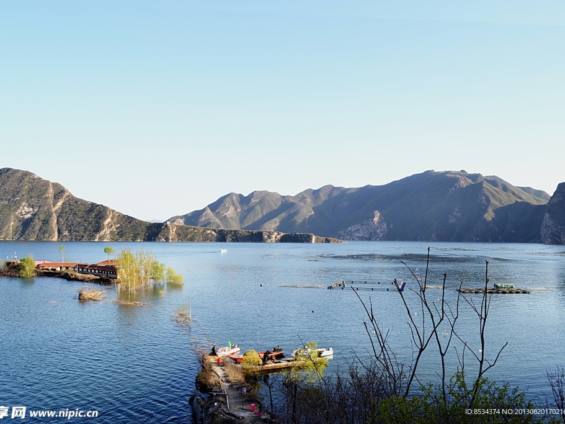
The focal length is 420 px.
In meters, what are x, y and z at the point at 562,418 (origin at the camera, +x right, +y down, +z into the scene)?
(24.68, 18.29, 37.09)

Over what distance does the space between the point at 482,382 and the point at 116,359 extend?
169 ft

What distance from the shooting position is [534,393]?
161 ft

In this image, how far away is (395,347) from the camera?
6712 cm

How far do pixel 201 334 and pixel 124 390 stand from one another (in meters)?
25.8

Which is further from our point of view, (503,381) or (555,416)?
(503,381)

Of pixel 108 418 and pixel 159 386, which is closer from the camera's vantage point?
pixel 108 418

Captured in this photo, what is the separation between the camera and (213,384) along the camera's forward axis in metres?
52.1

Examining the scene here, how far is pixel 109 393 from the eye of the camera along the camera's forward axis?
50.2m

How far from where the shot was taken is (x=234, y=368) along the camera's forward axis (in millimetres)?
56624

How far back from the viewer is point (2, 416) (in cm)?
4415

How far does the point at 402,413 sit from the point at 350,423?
11.8 metres

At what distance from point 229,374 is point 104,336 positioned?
3225 centimetres

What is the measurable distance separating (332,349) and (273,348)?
9.39 m

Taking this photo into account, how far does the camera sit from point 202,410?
4463 cm

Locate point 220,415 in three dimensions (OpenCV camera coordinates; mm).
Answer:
(-6269, 20629, 42655)

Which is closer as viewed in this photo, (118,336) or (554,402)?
(554,402)

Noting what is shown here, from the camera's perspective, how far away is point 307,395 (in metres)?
45.8

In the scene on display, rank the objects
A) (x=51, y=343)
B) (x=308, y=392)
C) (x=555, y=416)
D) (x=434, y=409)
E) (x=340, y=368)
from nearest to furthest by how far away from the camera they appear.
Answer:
(x=434, y=409), (x=555, y=416), (x=308, y=392), (x=340, y=368), (x=51, y=343)

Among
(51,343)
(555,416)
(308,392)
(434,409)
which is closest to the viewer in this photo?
(434,409)

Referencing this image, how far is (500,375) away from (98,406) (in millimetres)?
49897

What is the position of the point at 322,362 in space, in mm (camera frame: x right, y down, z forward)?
(5544, 20742, 58001)

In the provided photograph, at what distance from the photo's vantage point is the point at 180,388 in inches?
2048
